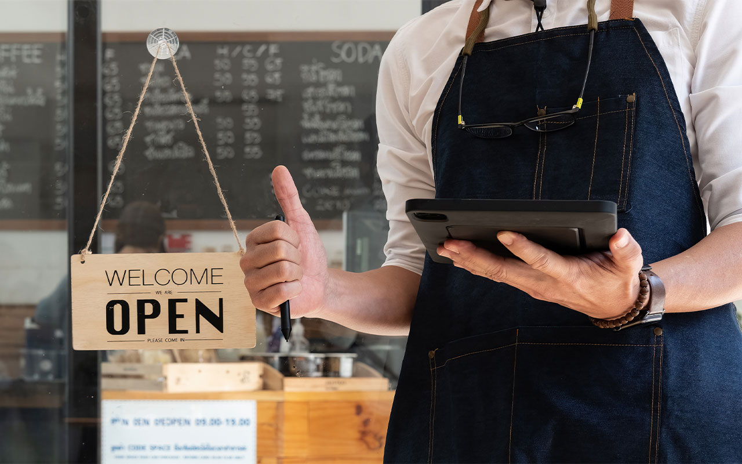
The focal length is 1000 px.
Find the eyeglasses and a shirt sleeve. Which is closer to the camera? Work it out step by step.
Eyeglasses: at (530, 122), depth ≈ 120.7 cm
Shirt sleeve: at (400, 159), depth ≈ 139.0 cm
Comparison: 120.7 < 139.0
Closer to the camera: eyeglasses
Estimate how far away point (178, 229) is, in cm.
203.3
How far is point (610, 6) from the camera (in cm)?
120.9
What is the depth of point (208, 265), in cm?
130.2
